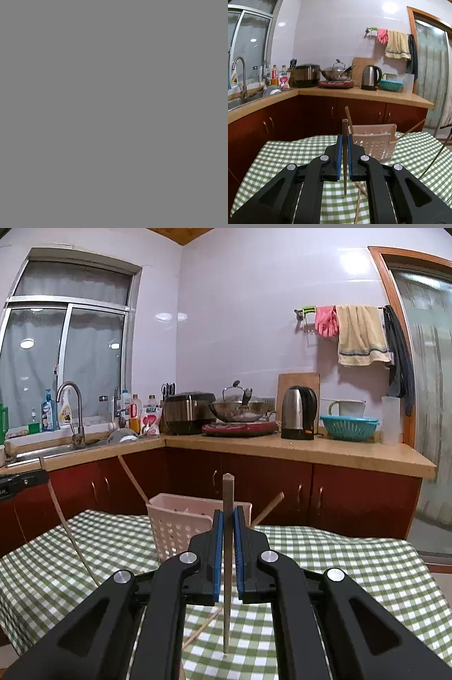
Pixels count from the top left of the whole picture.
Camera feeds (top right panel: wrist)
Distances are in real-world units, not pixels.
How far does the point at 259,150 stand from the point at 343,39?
143.7 centimetres

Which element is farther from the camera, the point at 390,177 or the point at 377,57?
the point at 377,57

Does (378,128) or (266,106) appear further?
(266,106)

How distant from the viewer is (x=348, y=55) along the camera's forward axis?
3.902 ft

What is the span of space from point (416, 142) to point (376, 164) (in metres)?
0.600

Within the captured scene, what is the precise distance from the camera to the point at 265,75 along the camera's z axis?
90.6 cm

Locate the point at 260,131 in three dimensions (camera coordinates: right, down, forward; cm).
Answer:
(-49.0, 11.9, 51.1)

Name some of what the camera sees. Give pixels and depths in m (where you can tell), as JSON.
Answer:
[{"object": "kitchen counter", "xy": [362, 93], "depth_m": 0.771}, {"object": "pale pink perforated utensil basket", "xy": [377, 146], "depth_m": 0.331}, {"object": "wooden chopstick", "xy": [344, 165]}, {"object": "green checked table", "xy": [284, 155], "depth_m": 0.394}]

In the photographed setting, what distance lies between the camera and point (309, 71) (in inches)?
37.43

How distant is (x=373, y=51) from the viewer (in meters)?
1.092

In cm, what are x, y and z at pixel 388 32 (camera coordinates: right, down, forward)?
(54.4, -92.7, 87.7)

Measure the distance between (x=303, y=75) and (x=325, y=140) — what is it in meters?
0.703

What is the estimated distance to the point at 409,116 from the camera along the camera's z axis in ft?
2.260

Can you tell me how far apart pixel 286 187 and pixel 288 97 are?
2.663ft

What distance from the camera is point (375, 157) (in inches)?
13.76

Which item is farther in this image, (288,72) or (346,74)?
(288,72)

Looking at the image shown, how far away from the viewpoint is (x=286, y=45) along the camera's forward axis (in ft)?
3.926

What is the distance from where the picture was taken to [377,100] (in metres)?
0.712
